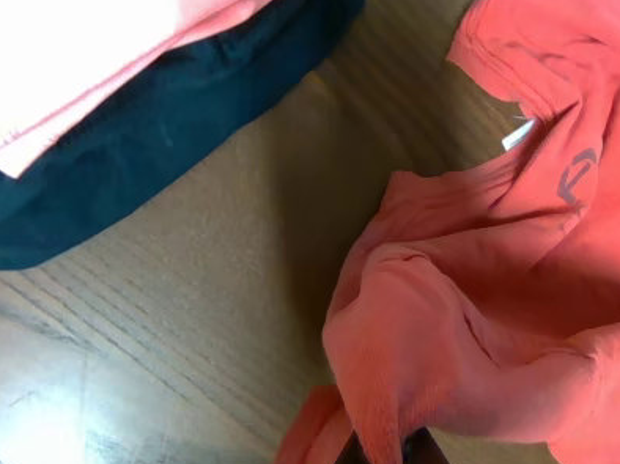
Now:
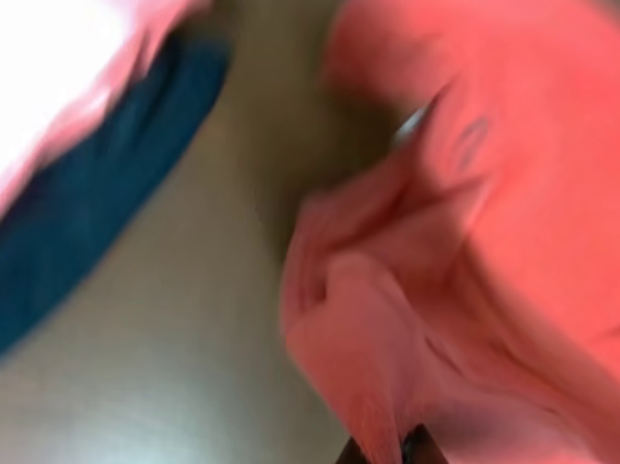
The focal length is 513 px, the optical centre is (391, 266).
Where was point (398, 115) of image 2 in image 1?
[509, 122]
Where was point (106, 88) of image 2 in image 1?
[253, 5]
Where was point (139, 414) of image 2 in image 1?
[162, 363]
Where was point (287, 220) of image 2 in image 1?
[368, 200]
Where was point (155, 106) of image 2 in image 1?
[275, 39]
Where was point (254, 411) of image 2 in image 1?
[282, 391]
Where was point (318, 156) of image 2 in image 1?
[416, 142]
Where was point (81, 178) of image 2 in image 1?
[178, 93]
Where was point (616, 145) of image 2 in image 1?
out of view
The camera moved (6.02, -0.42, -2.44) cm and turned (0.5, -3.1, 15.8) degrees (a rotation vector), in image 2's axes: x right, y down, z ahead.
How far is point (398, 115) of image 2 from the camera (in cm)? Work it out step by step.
Same point in image 1: (509, 122)
Lens distortion: small
Without the rotation = (509, 122) rotated by (-0.5, 3.1, -15.8) degrees = (494, 94)
Shift in x = 494 - 398 = 96 px
Pixels from centre = 494 - 391 = 103 px
Depth = (focal length * move right - pixels from centre * move ahead) / shift = (513 * 6.02 - 103 * (-2.44)) / 96 = (3088.26 - (-251.32)) / 96 = 3339.58 / 96 = 34.8 cm
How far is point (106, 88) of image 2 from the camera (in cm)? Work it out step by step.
Same point in image 1: (253, 5)
Lens distortion: small
Without the rotation = (253, 5) rotated by (-0.5, 3.1, -15.8) degrees = (219, 57)
Shift in x = 219 - 106 = 113 px
Pixels from centre = 219 - 391 = -172 px
Depth = (focal length * move right - pixels from centre * move ahead) / shift = (513 * 6.02 - (-172) * (-2.44)) / 113 = (3088.26 - 419.68) / 113 = 2668.58 / 113 = 23.6 cm
